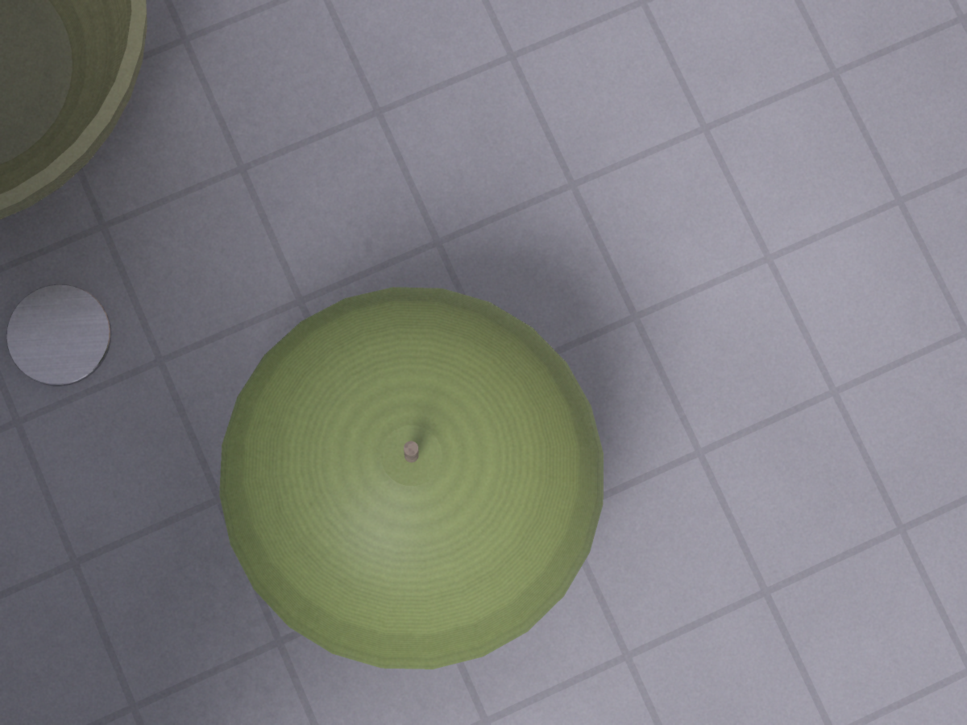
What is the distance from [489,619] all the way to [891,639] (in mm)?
105

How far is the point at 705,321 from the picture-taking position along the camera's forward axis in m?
0.364

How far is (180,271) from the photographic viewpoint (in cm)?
36.1

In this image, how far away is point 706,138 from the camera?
14.62 inches

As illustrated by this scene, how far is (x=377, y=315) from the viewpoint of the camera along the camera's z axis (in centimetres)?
30.2

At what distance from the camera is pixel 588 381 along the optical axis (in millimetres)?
360

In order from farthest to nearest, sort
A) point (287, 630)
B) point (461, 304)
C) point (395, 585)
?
point (287, 630), point (461, 304), point (395, 585)

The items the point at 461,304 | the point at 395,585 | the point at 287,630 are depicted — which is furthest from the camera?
the point at 287,630

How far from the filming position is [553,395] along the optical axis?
0.301m

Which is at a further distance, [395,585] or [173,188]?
[173,188]

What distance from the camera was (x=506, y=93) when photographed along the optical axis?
37.2 centimetres

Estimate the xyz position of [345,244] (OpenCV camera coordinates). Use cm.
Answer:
(-3.1, -2.6, 36.4)

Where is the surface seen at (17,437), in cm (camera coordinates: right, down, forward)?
(-10.2, 1.6, 35.4)

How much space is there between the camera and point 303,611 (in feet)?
0.979

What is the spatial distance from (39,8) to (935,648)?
24.5 centimetres

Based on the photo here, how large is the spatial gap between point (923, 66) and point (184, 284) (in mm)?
177

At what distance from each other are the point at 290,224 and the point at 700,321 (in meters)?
0.094

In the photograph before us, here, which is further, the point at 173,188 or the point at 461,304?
the point at 173,188

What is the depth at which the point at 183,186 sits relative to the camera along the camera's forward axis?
0.365 m

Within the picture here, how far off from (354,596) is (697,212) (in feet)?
0.427

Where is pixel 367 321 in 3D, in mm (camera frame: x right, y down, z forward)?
(-22, -8, 301)

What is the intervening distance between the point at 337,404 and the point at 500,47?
0.120 meters
